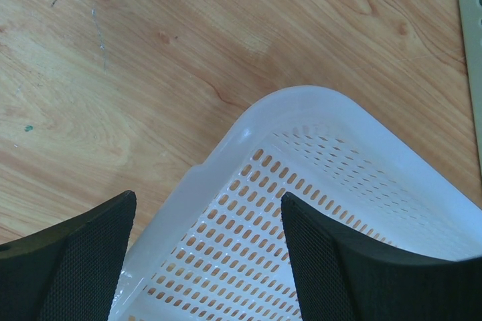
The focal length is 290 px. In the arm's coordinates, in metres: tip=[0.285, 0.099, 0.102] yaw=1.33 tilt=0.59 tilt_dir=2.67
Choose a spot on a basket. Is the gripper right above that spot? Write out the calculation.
Basket: at (193, 272)
Spot straight below the gripper: (195, 151)
Offset right in the image ≈ -0.004 m
Offset up in the image ≈ -0.114 m
Image right, in the arm's axes = (cos(yaw), sin(yaw)) = (cos(1.33), sin(1.33)) = (0.238, 0.971)
Image up, in the arm's axes = (-sin(yaw), cos(yaw)) = (-0.971, 0.238)
Move = offset right * image right + offset up * image up = -0.004 * (0.238, 0.971) + (-0.114) * (-0.971, 0.238) = (0.110, -0.031) m
New position = tip + move = (0.285, 0.099) + (0.110, -0.031) = (0.395, 0.068) m
Distance to move = sqrt(0.110^2 + (-0.031)^2) = 0.114 m
Lined up (within 0.02 m)? 0.114 >= 0.02, so no
